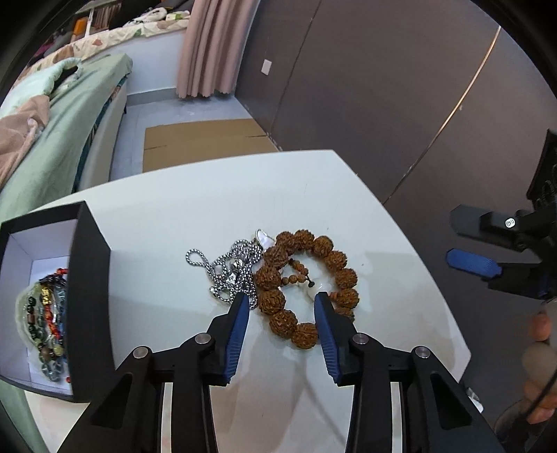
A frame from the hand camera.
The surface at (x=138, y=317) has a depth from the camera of 0.12m.
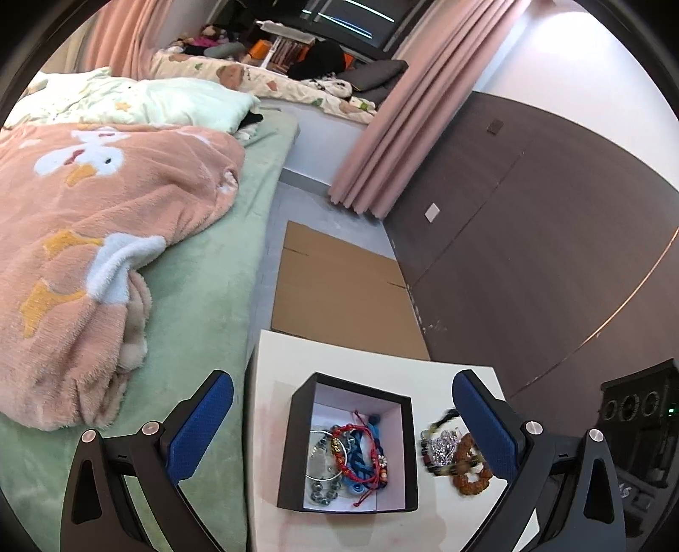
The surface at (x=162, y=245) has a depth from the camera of 0.24m.
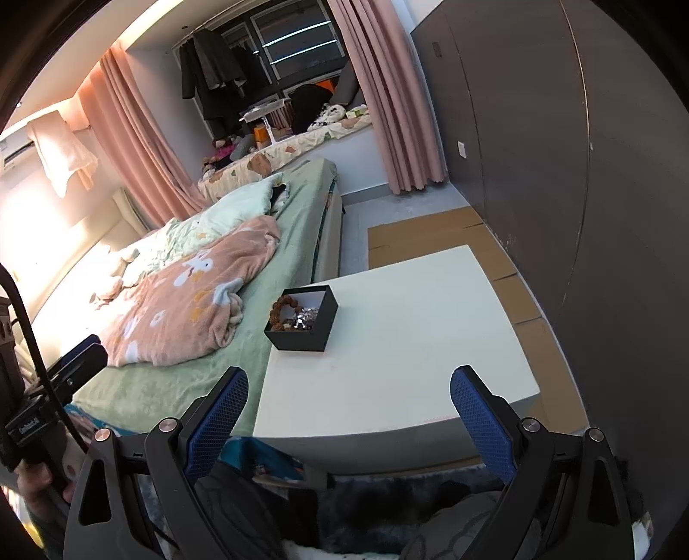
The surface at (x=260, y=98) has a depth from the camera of 2.09m.
